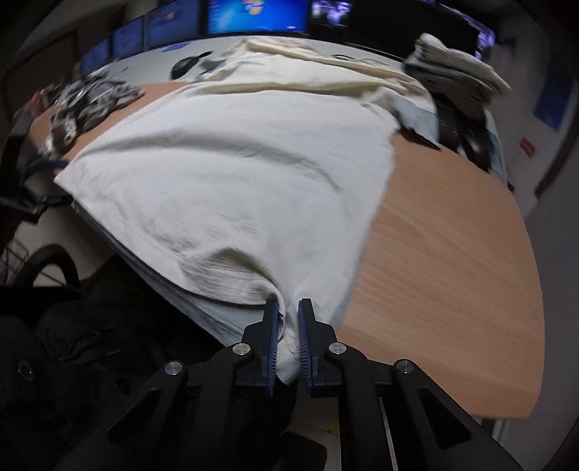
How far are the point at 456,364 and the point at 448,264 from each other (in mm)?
85

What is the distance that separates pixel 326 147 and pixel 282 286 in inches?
6.30

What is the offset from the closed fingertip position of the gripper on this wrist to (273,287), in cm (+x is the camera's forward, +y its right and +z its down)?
(-0.4, -0.8, -1.5)

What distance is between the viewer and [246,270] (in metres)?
0.134

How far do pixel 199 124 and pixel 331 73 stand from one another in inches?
10.77

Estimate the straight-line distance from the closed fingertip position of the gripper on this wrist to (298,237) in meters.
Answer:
0.051

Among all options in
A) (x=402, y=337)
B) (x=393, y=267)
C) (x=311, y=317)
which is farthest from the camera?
(x=393, y=267)

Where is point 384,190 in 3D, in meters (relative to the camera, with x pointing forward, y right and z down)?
(0.198, 0.096, -0.057)

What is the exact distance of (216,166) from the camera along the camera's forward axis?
19.4cm

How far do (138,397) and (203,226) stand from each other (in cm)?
12.2

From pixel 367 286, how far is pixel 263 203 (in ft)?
0.313

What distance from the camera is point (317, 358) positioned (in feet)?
0.246

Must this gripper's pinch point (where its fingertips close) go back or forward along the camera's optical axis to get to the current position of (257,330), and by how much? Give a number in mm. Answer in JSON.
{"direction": "back", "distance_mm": 38}

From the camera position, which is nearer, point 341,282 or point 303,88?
point 341,282

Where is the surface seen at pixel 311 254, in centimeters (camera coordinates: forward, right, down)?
(14.6, 1.7, 0.3)

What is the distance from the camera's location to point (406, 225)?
17.6 cm

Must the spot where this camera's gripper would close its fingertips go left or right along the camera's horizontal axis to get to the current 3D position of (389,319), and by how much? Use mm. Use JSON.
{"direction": "right", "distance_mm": 66}

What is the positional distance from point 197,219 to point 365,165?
16.8cm

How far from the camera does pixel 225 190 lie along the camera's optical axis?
17.5cm

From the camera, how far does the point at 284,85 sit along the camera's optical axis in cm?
31.8

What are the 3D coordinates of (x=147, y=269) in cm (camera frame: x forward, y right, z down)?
(14.2, -10.1, 1.5)

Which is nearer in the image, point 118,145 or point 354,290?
point 354,290

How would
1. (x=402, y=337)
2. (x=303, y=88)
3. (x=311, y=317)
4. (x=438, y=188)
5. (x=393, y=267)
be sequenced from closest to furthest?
(x=311, y=317) → (x=402, y=337) → (x=393, y=267) → (x=438, y=188) → (x=303, y=88)

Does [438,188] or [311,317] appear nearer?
[311,317]

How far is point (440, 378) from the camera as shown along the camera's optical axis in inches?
4.08

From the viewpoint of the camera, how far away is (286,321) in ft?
0.388

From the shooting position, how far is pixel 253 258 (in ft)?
0.439
